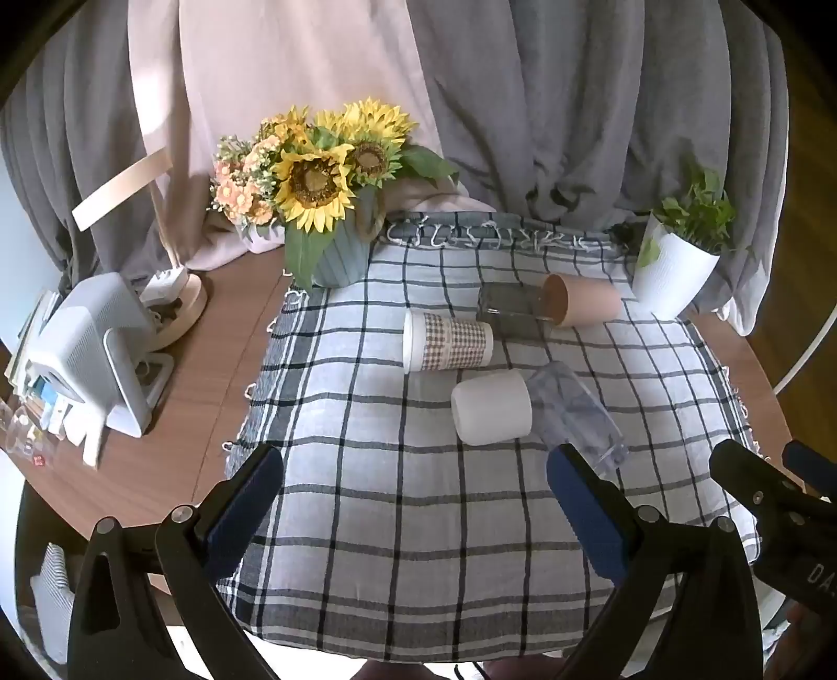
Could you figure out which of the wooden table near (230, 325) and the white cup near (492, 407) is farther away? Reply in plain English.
Of the wooden table near (230, 325) and the white cup near (492, 407), the camera is farther from the wooden table.

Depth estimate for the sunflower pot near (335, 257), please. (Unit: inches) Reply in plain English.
Seen from the camera, the sunflower pot near (335, 257) lies at a depth of 17 in.

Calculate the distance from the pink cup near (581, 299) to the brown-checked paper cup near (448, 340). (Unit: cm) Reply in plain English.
The Euclidean distance from the pink cup near (581, 299) to the brown-checked paper cup near (448, 340) measures 19 cm.

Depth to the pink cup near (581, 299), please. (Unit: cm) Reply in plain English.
The pink cup near (581, 299) is at a depth of 37 cm.

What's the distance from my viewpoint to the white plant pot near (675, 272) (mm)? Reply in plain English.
Relative to the camera, the white plant pot near (675, 272) sits at a depth of 360 mm.

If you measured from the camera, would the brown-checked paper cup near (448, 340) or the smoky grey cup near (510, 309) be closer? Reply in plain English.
Of the brown-checked paper cup near (448, 340) and the smoky grey cup near (510, 309), the lower depth value goes to the brown-checked paper cup.

